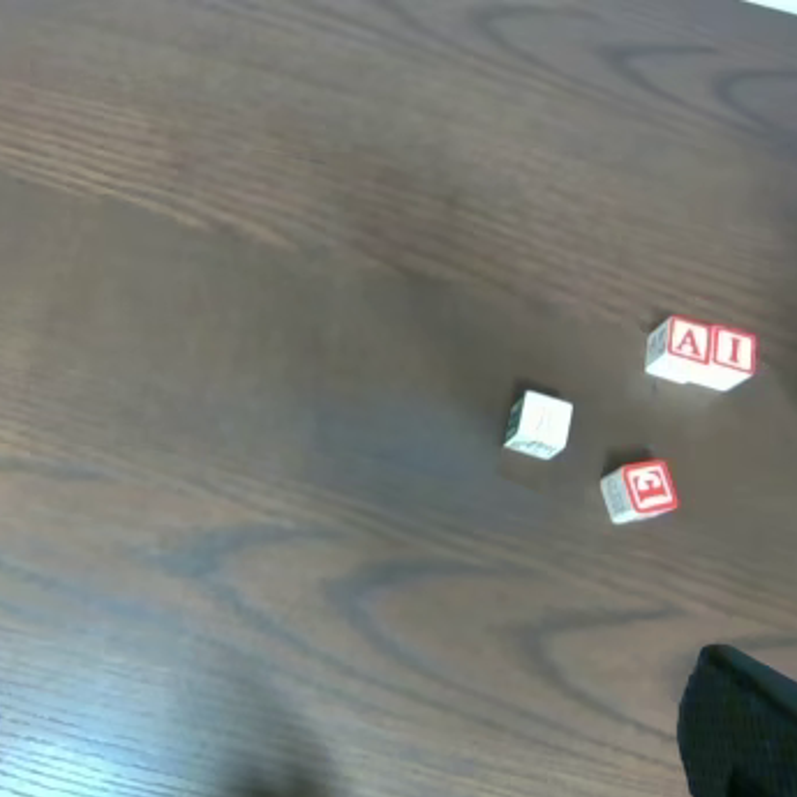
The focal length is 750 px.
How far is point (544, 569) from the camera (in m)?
0.456
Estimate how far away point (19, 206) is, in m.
0.497
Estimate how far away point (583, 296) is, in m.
0.522
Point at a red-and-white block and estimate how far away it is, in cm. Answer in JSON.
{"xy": [698, 349], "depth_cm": 48.3}
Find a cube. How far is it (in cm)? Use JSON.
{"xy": [539, 428], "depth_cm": 45.3}
